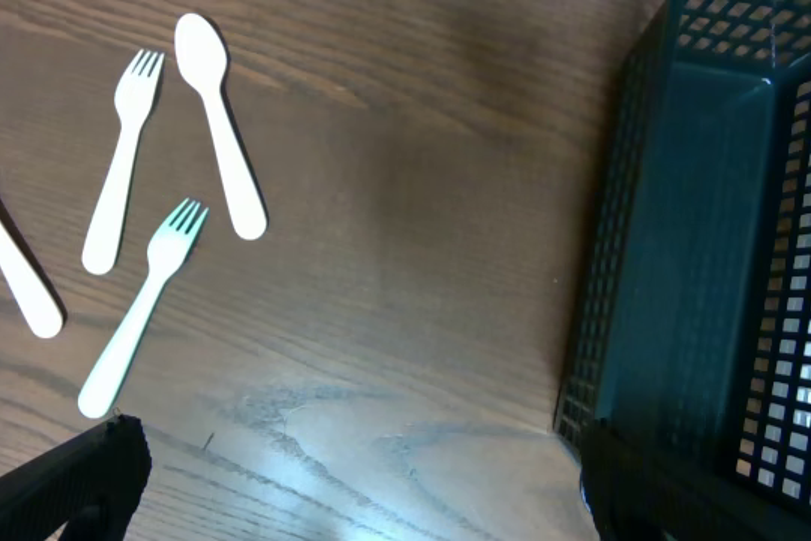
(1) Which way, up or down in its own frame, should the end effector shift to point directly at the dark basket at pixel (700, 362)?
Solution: down
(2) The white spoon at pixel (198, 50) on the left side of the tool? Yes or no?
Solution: yes
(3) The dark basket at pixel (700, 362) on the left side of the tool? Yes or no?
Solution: no
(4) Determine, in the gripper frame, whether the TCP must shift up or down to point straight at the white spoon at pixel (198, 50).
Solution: up
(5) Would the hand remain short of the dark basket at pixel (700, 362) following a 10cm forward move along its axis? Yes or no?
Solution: yes
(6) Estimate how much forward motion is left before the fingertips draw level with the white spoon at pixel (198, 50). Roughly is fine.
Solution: 0.30m
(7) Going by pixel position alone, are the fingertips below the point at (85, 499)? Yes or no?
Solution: no
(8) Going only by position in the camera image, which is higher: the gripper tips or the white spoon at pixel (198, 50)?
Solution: the white spoon at pixel (198, 50)
